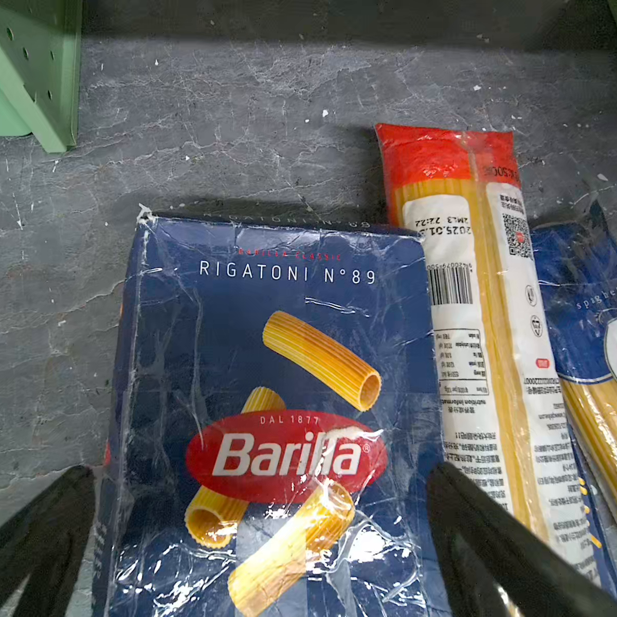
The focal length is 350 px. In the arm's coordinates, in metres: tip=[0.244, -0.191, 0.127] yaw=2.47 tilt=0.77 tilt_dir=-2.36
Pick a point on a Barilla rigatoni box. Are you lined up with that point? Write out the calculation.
Barilla rigatoni box: at (277, 442)
Going straight down, the gripper lands at: (244, 461)
Error right in the image ≈ 0.015 m
Error up in the image ≈ 0.007 m
Image right, in the arm's axes = (cos(yaw), sin(yaw)) = (cos(2.47), sin(2.47)) = (-0.783, 0.622)
Image up, in the arm's axes = (-sin(yaw), cos(yaw)) = (-0.622, -0.783)
Move = error right × image right + error up × image up = 0.015 × (-0.783, 0.622) + 0.007 × (-0.622, -0.783) = (-0.016, 0.004) m
Goal = tip + move = (0.244, -0.191) + (-0.016, 0.004) = (0.228, -0.187) m
Length of the move = √((-0.016)² + 0.004²) = 0.016 m
Lined up (within 0.02 m)? 0.016 < 0.02, so yes
